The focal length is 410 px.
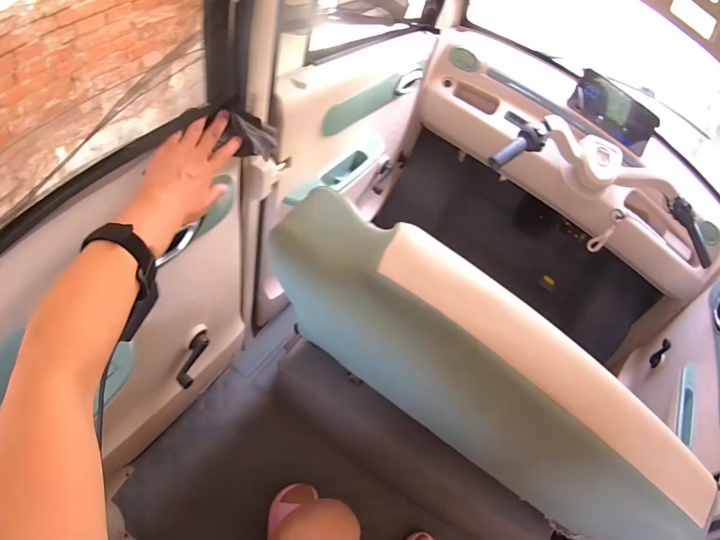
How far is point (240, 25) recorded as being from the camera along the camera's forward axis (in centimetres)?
40.7

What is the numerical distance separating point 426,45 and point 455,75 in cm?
14.8

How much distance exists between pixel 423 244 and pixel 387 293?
0.176 ft

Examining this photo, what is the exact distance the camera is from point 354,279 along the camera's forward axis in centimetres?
38.7

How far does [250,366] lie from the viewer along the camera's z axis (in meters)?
1.05

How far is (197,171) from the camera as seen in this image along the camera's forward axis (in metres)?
0.41

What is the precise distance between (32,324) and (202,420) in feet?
2.62

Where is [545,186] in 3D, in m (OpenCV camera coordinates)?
(0.518, -0.231, 1.045)

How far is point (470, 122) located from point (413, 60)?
26.5 centimetres

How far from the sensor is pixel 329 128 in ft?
2.34

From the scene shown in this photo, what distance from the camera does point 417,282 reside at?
1.137 feet

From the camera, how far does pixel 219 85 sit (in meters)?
0.44

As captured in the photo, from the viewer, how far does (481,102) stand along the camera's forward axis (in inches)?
40.26

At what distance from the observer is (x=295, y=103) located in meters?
0.58

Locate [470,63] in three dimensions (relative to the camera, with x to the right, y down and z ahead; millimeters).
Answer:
(316, -551, 985)

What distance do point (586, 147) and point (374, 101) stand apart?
1.777 feet

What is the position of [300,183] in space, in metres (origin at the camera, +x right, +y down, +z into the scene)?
(-0.105, -0.156, 0.731)
